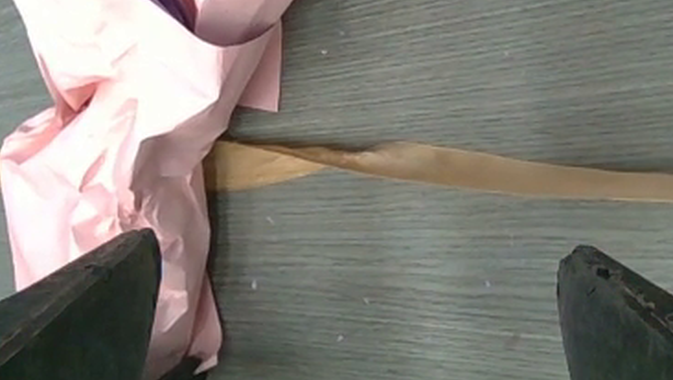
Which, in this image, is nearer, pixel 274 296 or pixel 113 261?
pixel 113 261

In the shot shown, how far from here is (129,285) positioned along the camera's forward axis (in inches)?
5.22

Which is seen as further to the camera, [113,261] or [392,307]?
[392,307]

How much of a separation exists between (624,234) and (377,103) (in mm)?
104

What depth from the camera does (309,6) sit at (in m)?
0.32

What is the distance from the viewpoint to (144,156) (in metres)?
0.30

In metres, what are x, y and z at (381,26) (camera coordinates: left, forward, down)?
(-0.017, 0.301, -0.062)

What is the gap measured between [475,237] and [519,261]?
0.02 m

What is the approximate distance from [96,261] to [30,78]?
13.57 inches

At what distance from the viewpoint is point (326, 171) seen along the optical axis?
328mm

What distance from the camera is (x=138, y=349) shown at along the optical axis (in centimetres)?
13.9

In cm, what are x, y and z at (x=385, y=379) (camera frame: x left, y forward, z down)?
(-2.0, 32.9, 7.7)

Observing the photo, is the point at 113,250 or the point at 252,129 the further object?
the point at 252,129

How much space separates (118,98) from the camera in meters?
0.30

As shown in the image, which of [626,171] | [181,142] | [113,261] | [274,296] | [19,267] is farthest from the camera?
[19,267]

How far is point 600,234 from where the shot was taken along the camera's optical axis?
26.5 centimetres

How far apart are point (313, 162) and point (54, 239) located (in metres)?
0.13

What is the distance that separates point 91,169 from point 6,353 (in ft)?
0.80

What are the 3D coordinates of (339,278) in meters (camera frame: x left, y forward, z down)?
(-0.001, 0.335, 0.037)

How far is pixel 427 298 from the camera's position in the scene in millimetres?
310

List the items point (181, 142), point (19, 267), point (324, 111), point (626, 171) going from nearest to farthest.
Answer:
point (626, 171) → point (181, 142) → point (324, 111) → point (19, 267)

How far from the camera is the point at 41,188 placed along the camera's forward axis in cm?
36.0
